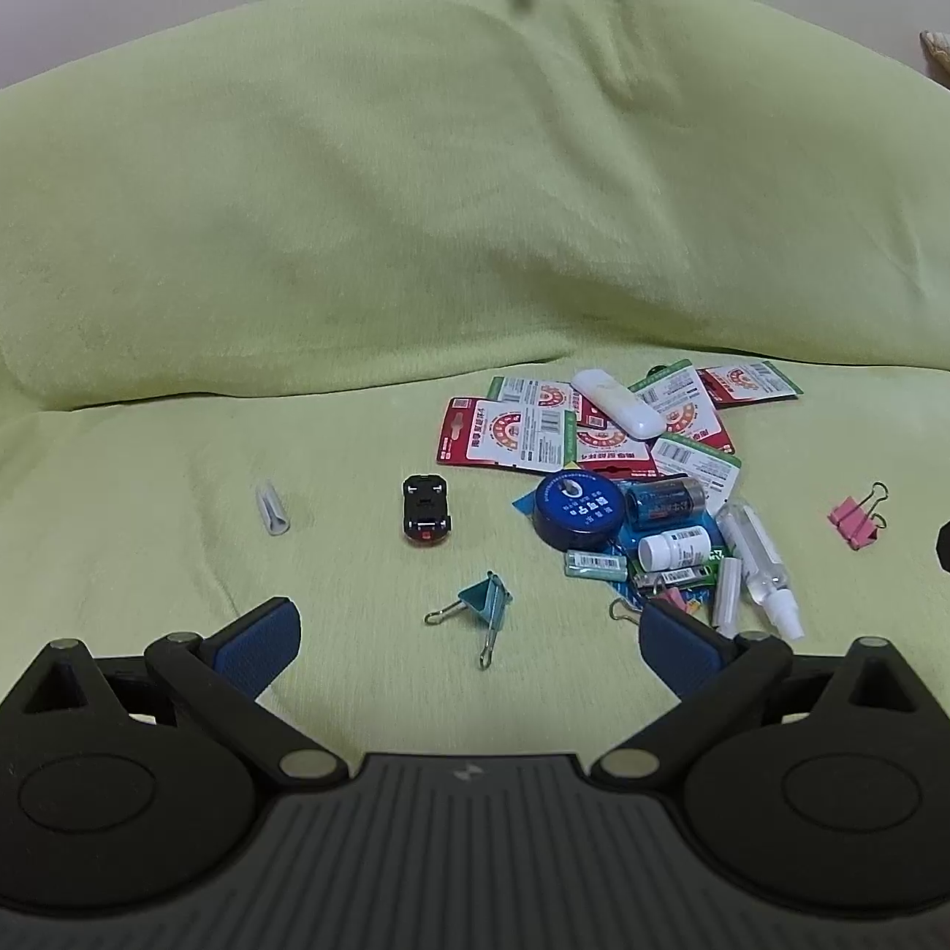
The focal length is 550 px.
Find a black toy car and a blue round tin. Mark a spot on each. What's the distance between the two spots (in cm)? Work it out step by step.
Black toy car: at (426, 507), depth ≈ 37.5 cm
Blue round tin: at (578, 507), depth ≈ 36.8 cm
Offset in the image plane ≈ 10.3 cm
Depth offset = 37.5 - 36.8 = 0.7 cm
Straight-line distance = sqrt(offset in the image plane^2 + depth offset^2) = sqrt(10.3^2 + 0.7^2) = 10.3 cm
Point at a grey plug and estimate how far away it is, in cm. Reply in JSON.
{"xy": [272, 507], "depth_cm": 38.5}
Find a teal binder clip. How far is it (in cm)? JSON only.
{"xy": [481, 602], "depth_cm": 29.5}
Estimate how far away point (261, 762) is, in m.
0.060
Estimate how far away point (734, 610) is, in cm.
32.5
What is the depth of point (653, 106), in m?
0.428
